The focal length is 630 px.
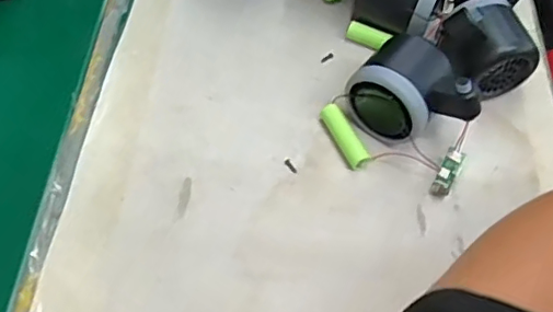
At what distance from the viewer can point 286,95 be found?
1.517ft

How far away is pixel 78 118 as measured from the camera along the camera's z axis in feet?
1.449

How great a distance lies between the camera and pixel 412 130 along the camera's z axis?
0.412 meters

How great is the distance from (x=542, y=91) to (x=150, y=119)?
29.2 cm

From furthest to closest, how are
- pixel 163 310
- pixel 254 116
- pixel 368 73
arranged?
pixel 254 116 → pixel 368 73 → pixel 163 310

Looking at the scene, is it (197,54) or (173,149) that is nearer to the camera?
(173,149)

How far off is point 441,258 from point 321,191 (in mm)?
86

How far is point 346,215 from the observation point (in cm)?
41.2

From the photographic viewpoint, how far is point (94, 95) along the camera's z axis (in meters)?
0.449

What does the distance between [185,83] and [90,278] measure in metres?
0.157

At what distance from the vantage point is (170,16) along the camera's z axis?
1.615 ft

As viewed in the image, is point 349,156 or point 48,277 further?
point 349,156

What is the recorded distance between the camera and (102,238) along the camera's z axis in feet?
1.253

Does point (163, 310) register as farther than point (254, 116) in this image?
No

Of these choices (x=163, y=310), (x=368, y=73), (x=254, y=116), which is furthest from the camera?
(x=254, y=116)

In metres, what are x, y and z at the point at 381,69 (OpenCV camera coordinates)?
(0.067, -0.055, 0.402)

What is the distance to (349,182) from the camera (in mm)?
426

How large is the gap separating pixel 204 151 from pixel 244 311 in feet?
0.368

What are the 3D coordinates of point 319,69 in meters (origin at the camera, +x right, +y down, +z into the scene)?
(0.032, -0.066, 0.479)

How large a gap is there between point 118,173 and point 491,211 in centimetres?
24.4

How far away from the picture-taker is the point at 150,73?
0.461 meters

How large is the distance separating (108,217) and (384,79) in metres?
0.192

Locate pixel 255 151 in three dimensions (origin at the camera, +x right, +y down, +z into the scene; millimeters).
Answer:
(-14, -3, 432)
